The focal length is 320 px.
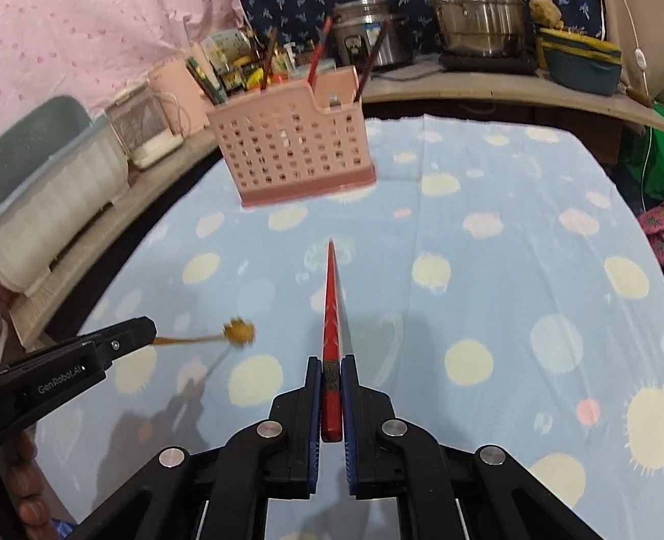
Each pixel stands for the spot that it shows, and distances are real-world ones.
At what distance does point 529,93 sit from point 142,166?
0.913 m

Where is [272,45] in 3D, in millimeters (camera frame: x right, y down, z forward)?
(-222, -852, 965)

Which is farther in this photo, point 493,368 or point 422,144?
point 422,144

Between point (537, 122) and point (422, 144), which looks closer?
point (422, 144)

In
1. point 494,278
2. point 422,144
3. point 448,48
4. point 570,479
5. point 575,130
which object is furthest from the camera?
point 448,48

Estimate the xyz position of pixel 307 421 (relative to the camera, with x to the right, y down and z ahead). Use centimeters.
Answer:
(-0.6, 4.0, 7.7)

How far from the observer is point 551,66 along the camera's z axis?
1.757ft

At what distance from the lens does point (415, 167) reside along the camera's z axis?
15.48 inches

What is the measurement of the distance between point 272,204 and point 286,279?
0.473ft

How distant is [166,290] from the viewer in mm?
342

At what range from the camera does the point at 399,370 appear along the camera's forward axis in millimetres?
204

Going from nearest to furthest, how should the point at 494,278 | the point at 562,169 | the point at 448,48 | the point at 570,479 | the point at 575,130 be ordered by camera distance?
the point at 570,479 < the point at 494,278 < the point at 562,169 < the point at 575,130 < the point at 448,48

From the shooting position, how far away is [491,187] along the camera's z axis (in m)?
0.326

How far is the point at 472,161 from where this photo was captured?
377 mm

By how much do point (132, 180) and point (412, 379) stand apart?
2.551 feet

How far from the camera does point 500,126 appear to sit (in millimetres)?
445

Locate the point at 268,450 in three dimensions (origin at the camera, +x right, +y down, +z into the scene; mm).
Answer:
(-15, 42, 64)

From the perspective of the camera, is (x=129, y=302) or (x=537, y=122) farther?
(x=537, y=122)

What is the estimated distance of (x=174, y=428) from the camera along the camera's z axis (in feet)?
0.690

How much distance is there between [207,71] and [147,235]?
0.534 meters

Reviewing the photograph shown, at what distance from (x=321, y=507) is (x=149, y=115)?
89.8 cm

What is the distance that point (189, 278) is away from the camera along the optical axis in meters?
0.343

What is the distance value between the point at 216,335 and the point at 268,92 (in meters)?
0.263
